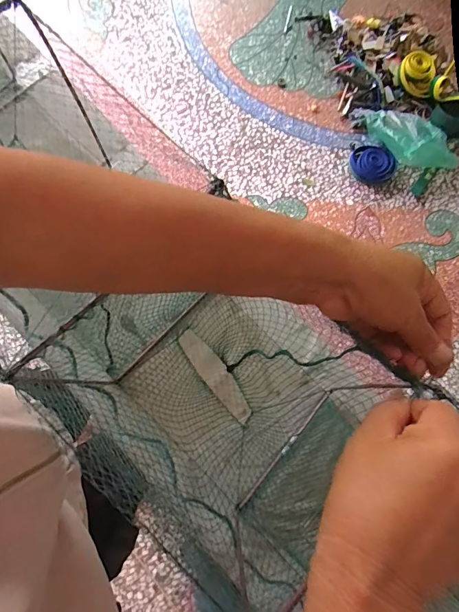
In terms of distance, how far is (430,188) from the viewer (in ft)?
4.483

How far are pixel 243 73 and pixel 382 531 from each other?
1579 millimetres

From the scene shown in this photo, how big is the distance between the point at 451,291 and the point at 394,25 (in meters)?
1.063

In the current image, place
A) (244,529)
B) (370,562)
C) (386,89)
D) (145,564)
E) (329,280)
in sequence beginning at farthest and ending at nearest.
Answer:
1. (386,89)
2. (145,564)
3. (244,529)
4. (329,280)
5. (370,562)

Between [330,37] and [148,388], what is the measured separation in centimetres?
157.6

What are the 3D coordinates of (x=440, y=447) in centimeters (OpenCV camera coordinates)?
(9.8, 6.6, 17.8)

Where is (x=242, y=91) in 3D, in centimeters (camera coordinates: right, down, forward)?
(4.7, -79.0, 141.3)

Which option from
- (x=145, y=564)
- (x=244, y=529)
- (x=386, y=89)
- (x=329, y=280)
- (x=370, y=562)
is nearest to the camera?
(x=370, y=562)

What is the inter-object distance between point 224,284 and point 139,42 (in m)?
1.576

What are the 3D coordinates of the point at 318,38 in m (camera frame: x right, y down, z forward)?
(0.343, -1.033, 1.484)

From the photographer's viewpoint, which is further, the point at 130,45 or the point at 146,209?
the point at 130,45

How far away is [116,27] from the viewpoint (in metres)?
1.425

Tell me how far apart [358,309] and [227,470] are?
34.6 centimetres

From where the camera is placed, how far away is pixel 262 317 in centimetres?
33.2

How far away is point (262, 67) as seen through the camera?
144.0 centimetres

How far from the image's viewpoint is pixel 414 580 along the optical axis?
0.551ft

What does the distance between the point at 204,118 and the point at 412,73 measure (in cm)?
75.1

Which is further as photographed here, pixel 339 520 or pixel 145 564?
pixel 145 564

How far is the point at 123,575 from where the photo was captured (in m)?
1.055

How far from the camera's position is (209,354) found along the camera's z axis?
0.527 meters

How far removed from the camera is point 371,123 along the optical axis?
4.426ft

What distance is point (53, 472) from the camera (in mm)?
263

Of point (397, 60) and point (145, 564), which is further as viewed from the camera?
point (397, 60)
